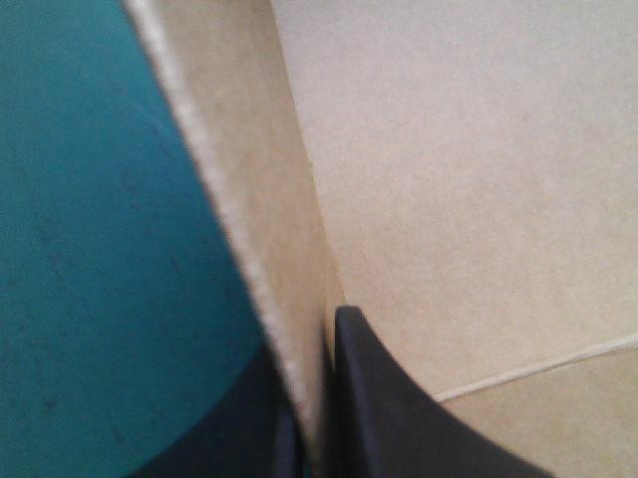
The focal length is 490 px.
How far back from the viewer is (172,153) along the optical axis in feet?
0.684

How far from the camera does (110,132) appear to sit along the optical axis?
0.207 meters

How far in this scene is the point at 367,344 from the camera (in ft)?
0.313

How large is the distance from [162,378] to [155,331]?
0.022m

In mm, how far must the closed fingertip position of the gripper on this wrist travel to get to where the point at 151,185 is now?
123

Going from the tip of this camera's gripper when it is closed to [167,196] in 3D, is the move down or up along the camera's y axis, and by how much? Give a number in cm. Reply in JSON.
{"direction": "up", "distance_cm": 3.9}

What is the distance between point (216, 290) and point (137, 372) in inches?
2.07

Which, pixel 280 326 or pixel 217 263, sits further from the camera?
pixel 217 263

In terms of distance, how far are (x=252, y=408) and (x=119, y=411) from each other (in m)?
0.178

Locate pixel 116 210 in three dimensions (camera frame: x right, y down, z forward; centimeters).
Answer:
(-8.5, -0.2, 21.2)

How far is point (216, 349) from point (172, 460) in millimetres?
161

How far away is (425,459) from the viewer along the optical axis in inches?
2.38

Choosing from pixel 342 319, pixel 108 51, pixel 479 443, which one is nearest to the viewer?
pixel 479 443

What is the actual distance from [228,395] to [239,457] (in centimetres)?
1.9

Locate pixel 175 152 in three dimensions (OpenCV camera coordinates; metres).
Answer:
(-0.059, -0.026, 0.209)

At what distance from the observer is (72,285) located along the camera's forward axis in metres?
0.218

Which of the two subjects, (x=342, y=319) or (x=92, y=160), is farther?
(x=92, y=160)

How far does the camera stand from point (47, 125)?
8.18 inches

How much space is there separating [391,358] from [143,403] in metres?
0.172

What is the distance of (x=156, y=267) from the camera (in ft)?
0.706

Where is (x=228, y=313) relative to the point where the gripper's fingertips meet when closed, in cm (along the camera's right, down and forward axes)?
(-4.0, 1.2, 9.8)

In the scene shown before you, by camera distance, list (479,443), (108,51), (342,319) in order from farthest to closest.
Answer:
(108,51), (342,319), (479,443)

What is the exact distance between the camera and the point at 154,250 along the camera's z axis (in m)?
0.214

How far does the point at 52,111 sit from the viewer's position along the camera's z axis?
20.7 cm

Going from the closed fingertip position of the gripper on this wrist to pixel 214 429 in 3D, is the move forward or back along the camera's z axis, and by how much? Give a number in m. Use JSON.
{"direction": "back", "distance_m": 0.049}

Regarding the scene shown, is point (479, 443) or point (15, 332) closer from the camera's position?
point (479, 443)

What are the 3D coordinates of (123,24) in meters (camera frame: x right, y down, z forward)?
(-0.078, -0.077, 0.202)
